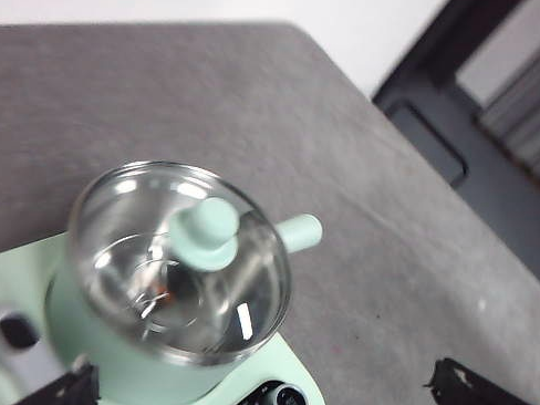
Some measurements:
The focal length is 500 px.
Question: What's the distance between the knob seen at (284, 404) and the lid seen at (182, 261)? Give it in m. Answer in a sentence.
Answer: As the crow flies, the knob seen at (284, 404) to the lid seen at (182, 261) is 0.150 meters.

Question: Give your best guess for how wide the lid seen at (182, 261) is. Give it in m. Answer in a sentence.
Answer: From the image, the width of the lid seen at (182, 261) is estimated at 0.152 meters.

